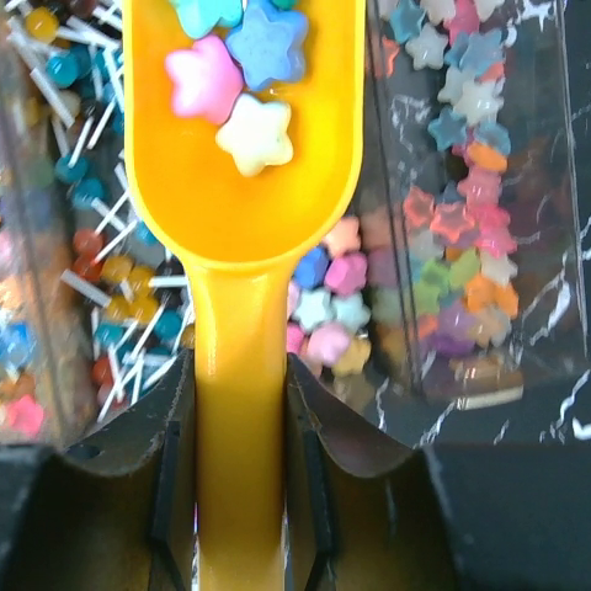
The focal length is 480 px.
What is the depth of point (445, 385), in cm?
23.8
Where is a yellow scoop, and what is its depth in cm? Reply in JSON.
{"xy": [238, 230], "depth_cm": 10.6}
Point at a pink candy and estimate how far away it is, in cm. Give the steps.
Pixel: (208, 80)
Endpoints: (198, 41), (212, 123)
Size in the image = √((212 - 198)² + (123 - 41)²) = 83 px
Physical size ≈ 1.8 cm
Depth = focal length × physical size / size in the image = 480 × 1.8 / 83 = 10.4 cm
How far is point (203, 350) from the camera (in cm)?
10.9
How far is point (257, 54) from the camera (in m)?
0.106
